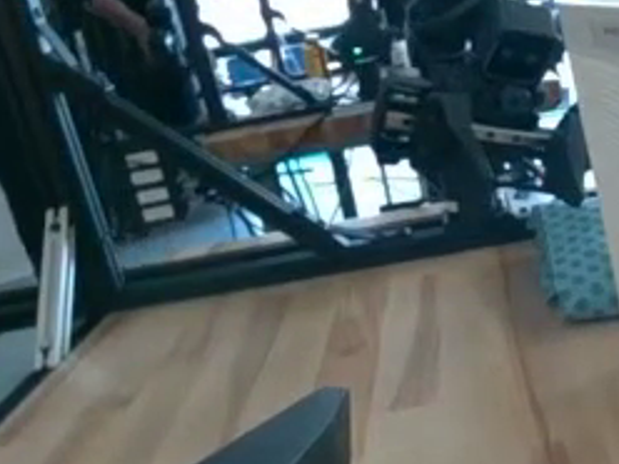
farthest of point (487, 330) and point (205, 168): point (205, 168)
range delta point (61, 98) minus point (555, 258) (cm): 19.9
camera distance point (240, 260) minus point (507, 58) (cm): 25.9
point (455, 245) distance to camera (cm): 76.3
real distance point (507, 58) to point (240, 260) (cm): 36.4
measured distance point (205, 168) to point (455, 245) (cm): 24.3
real distance point (61, 98) to point (487, 330) (cm): 44.1
